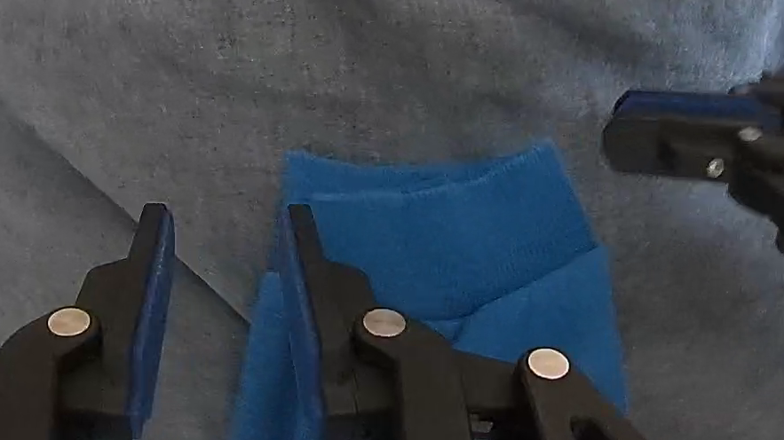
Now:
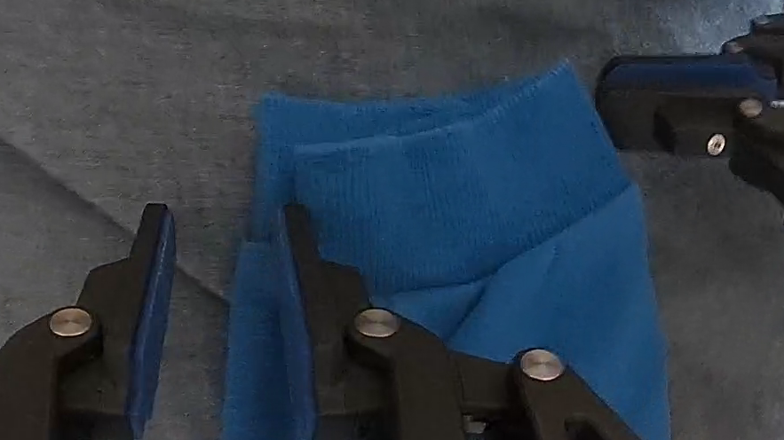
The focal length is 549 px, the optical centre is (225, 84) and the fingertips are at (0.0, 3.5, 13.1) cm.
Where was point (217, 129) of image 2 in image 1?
[250, 178]
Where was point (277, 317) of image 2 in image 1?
[286, 333]
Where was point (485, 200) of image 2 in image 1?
[471, 250]
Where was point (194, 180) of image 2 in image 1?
[229, 218]
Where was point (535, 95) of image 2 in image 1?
[520, 167]
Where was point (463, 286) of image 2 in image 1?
[447, 321]
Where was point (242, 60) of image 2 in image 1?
[276, 125]
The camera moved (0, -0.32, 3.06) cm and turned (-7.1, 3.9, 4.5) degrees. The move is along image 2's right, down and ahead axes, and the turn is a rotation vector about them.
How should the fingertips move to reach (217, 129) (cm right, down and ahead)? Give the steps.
In image 1: (250, 178)
Lens distortion: too large to triangulate
Depth by eye ≈ 13.3 cm
Right of the camera = (x - centre x) × depth / focal length = (217 - 225) × 13.3 / 549 = -0.2 cm
Down from the camera = (y - centre y) × depth / focal length = (129 - 84) × 13.3 / 549 = 1.1 cm
Offset = (right, down, depth) - fingertips = (-0.2, 1.1, 13.3) - (0.0, 3.5, 13.1) = (-0.2, -2.4, 0.2) cm
Is that point where the fingertips would close? no
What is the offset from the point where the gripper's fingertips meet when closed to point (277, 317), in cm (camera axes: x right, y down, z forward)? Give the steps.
In image 1: (286, 333)
Lens distortion: too large to triangulate
Depth by eye ≈ 11.6 cm
Right of the camera ≈ 1.2 cm
Down from the camera ≈ 5.3 cm
Offset = (right, down, depth) - fingertips = (1.2, 5.3, 11.6) - (0.0, 3.5, 13.1) = (1.2, 1.8, -1.5) cm
Is that point where the fingertips would close? maybe
